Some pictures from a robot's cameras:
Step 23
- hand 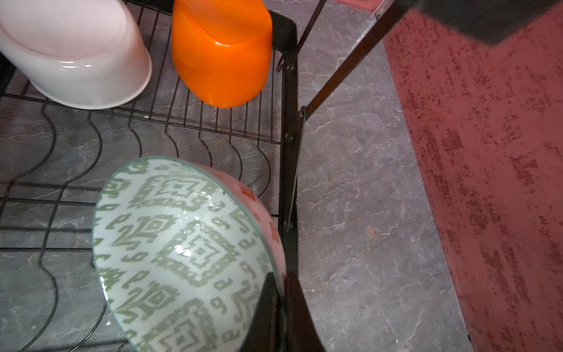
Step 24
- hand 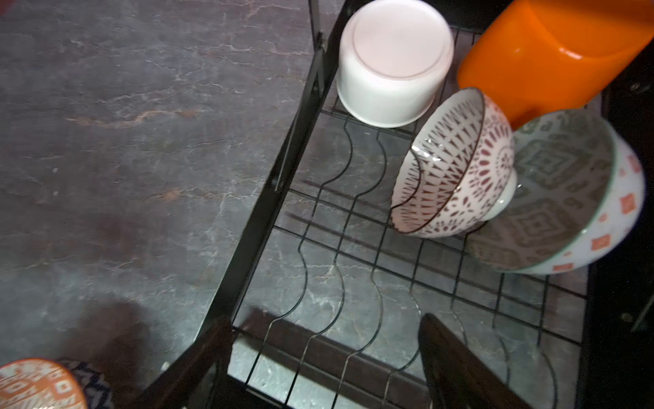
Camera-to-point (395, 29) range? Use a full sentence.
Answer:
The camera is separated from point (395, 29) by 8.1 inches.
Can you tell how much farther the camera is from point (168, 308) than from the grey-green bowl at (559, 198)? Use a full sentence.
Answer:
Taking the grey-green bowl at (559, 198) as the reference, point (168, 308) is farther away by 1.7 inches.
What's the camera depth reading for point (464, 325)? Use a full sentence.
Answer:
Along the camera's viewing axis, point (464, 325) is 8.4 inches out.
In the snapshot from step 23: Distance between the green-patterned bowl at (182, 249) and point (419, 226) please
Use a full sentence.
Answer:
The distance of the green-patterned bowl at (182, 249) from point (419, 226) is about 14.5 inches.
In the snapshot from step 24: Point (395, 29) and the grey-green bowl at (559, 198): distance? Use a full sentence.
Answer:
A string stretched from point (395, 29) to the grey-green bowl at (559, 198) would measure 7.6 inches.
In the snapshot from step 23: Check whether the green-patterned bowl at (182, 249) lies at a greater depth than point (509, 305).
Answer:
nope
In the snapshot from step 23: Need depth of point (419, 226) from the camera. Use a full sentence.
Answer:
Relative to the camera, point (419, 226) sits at a depth of 13.3 inches.
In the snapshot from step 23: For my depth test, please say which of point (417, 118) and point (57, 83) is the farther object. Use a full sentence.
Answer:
Between point (417, 118) and point (57, 83), the greater distance from the camera belongs to point (417, 118).
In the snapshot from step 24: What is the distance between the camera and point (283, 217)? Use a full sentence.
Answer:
Relative to the camera, point (283, 217) sits at a depth of 9.8 inches.
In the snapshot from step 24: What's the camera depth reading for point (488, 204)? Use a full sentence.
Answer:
From where the picture was taken, point (488, 204) is about 5.6 inches away.
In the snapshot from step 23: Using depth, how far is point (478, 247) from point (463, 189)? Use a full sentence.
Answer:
The straight-line distance between point (478, 247) and point (463, 189) is 3.7 inches.
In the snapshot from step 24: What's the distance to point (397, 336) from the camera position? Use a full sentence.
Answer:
Point (397, 336) sits 8.5 inches from the camera.
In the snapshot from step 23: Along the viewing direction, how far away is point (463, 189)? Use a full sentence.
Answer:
The scene depth at point (463, 189) is 14.5 inches.
